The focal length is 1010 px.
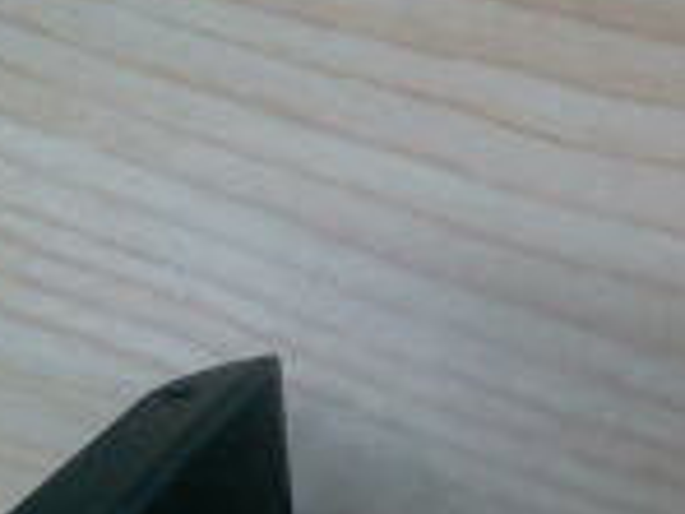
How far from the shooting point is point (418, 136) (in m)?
0.141

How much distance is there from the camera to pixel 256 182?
142mm

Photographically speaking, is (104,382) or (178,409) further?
(104,382)

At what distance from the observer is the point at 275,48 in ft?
0.502

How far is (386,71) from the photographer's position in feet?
0.483

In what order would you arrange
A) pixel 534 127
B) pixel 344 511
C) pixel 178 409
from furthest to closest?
1. pixel 534 127
2. pixel 344 511
3. pixel 178 409

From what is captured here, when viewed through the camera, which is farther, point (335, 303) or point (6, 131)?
point (6, 131)

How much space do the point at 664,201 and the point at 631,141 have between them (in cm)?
1.1

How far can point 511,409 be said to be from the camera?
0.118m

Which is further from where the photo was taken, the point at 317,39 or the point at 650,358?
the point at 317,39

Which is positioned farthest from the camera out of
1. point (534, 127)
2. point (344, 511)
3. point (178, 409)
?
point (534, 127)

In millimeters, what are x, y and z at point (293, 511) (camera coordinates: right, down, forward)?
(-5, 28, 114)

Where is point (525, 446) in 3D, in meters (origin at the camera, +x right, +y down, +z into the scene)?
(0.021, 0.022, 0.115)

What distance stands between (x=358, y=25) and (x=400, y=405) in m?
0.060

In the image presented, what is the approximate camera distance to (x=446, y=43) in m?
0.148

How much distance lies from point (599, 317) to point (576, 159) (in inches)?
0.93

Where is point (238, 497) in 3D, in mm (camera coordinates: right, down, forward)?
(-8, 20, 84)

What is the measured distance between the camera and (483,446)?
11.6 cm

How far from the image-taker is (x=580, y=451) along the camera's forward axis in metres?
0.114

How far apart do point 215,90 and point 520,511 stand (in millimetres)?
74

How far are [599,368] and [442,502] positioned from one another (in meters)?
0.025

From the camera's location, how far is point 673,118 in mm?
134
